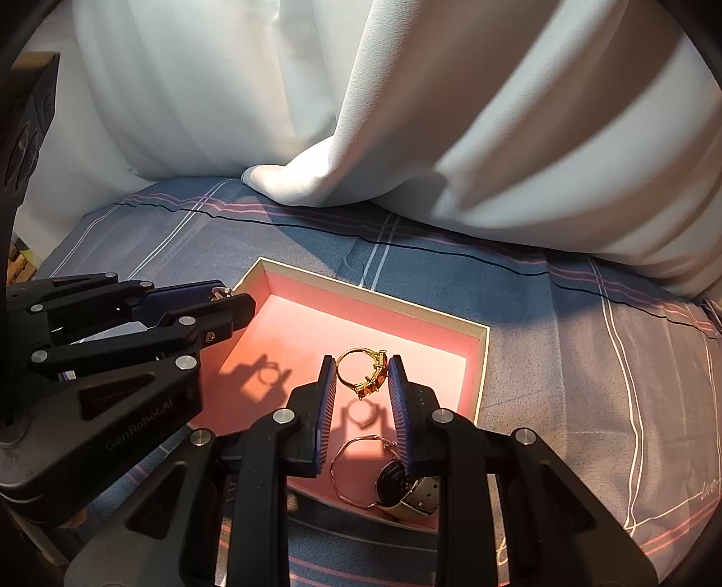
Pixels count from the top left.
Q1. Is the pink-lined box at <482, 361> nearer to the camera than the watch at <409, 492>, or the other way round? Reply in plain English.
A1. I'd say the watch.

Q2. Is pixel <256, 369> nearer to the camera than pixel <497, 310>, or the other way round? Reply in plain English.
A2. I'd say pixel <256, 369>.

Q3. Is pixel <340, 335> nearer to the camera than pixel <279, 254>, or the other way round? Reply in plain English.
A3. I'd say pixel <340, 335>.

Q4. Is pixel <267, 64> nearer to the camera than pixel <288, 468>, or the other way round? Reply in plain English.
A4. I'd say pixel <288, 468>.

Q5. Tell me the distance from the camera to pixel <413, 177>. Reply in plain English.
A5. Around 234 mm.

